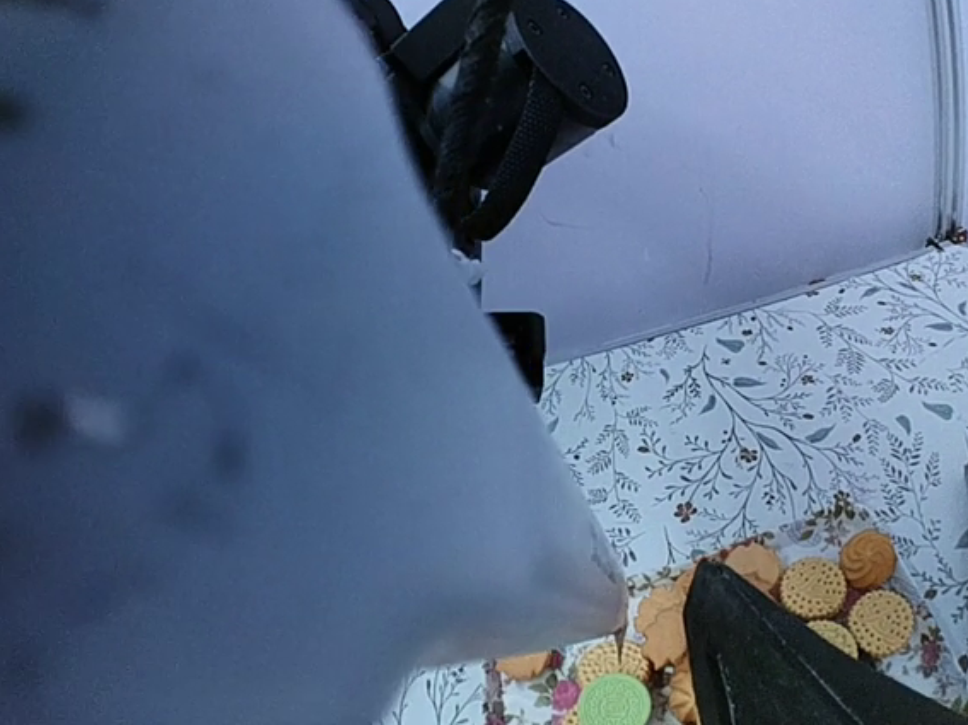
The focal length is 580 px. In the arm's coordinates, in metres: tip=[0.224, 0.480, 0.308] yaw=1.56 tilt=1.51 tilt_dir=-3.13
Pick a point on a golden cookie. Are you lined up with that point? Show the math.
Golden cookie: at (813, 587)
Going straight down, the gripper lands: below the picture
Gap right in the picture ≈ 0.155 m
Gap up in the picture ≈ 0.119 m
Picture right, in the arm's axes = (cos(yaw), sin(yaw)) = (cos(1.56), sin(1.56)) = (0.011, 1.000)
Picture up, in the arm's axes = (-sin(yaw), cos(yaw)) = (-1.000, 0.011)
Move = gap right × picture right + gap up × picture up = 0.155 × (0.011, 1.000) + 0.119 × (-1.000, 0.011) = (-0.117, 0.156) m
New position = tip + move = (0.224, 0.480) + (-0.117, 0.156) = (0.107, 0.636) m
Distance to move = √((-0.117)² + 0.156²) = 0.195 m
Lined up (within 0.02 m)? 0.195 ≥ 0.02, so no
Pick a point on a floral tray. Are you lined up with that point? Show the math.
Floral tray: at (540, 700)
Going straight down, the gripper lands: below the picture
Gap right in the picture ≈ -0.039 m
Gap up in the picture ≈ 0.102 m
Picture right, in the arm's axes = (cos(yaw), sin(yaw)) = (cos(1.56), sin(1.56)) = (0.011, 1.000)
Picture up, in the arm's axes = (-sin(yaw), cos(yaw)) = (-1.000, 0.011)
Move = gap right × picture right + gap up × picture up = -0.039 × (0.011, 1.000) + 0.102 × (-1.000, 0.011) = (-0.102, -0.038) m
New position = tip + move = (0.224, 0.480) + (-0.102, -0.038) = (0.122, 0.442) m
Distance to move = √((-0.102)² + (-0.038)²) = 0.109 m
Lined up (within 0.02 m)? 0.109 ≥ 0.02, so no
